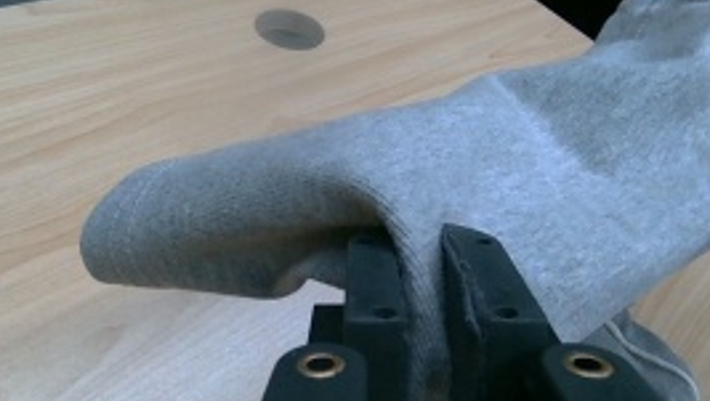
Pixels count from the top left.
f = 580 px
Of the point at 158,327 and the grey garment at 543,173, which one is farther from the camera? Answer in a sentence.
The point at 158,327 is more distant.
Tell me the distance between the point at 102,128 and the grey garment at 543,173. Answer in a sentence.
I'd say 26.1 cm.
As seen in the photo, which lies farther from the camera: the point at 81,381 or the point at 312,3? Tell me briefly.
The point at 312,3, by depth.
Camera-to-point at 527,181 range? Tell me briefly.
Looks like 12.5 cm.
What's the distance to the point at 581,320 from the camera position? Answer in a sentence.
Its depth is about 11.5 cm.
